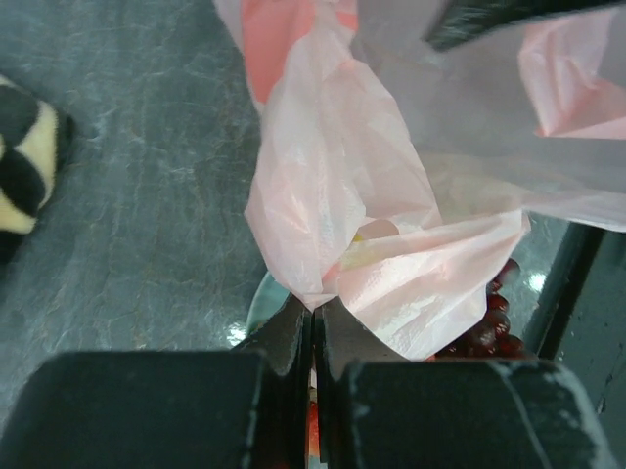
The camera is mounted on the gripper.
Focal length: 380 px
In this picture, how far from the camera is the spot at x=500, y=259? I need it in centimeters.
18 cm.
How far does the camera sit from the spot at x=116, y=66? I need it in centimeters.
Looks like 29 cm.
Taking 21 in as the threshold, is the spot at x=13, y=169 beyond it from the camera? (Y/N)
N.
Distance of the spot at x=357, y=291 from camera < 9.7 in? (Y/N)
Y.
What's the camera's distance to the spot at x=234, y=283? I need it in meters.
About 0.31 m.
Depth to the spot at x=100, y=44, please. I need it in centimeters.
Estimated at 29 cm.
